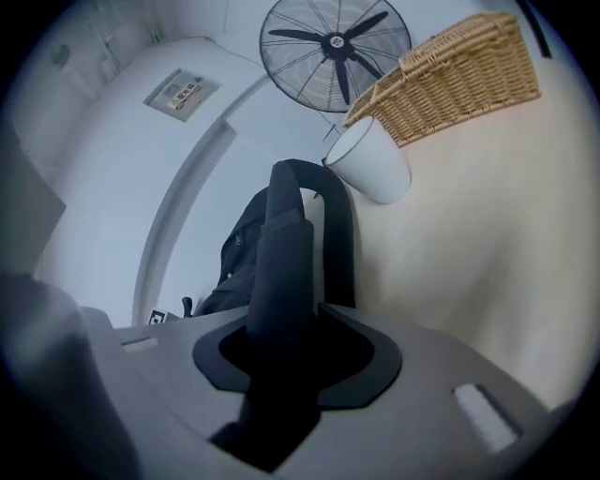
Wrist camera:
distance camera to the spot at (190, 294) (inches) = 38.2
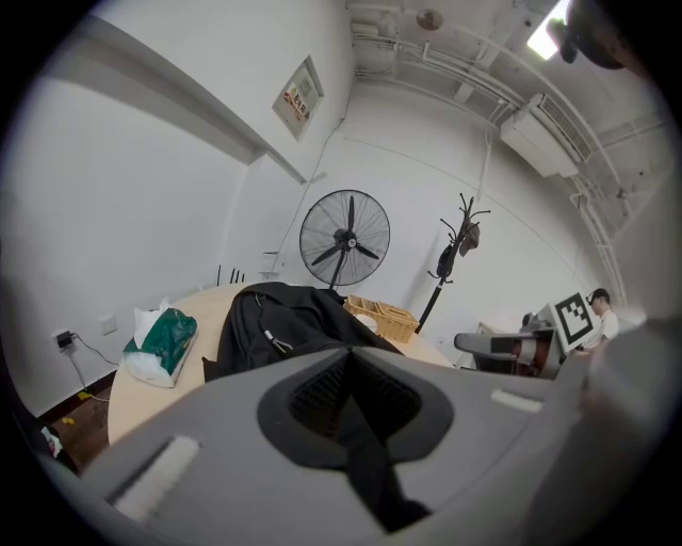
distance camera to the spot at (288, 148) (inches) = 39.9
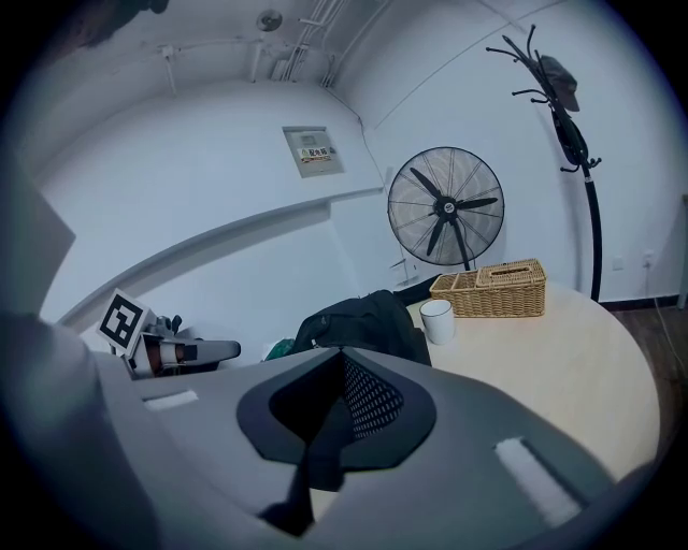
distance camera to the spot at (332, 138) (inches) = 52.3
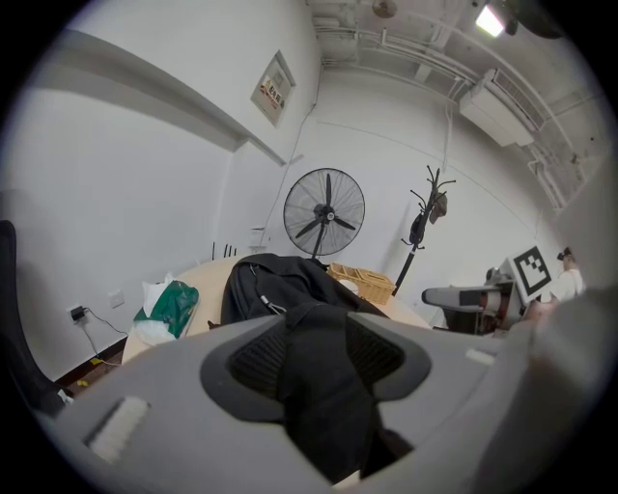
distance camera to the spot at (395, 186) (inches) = 57.3
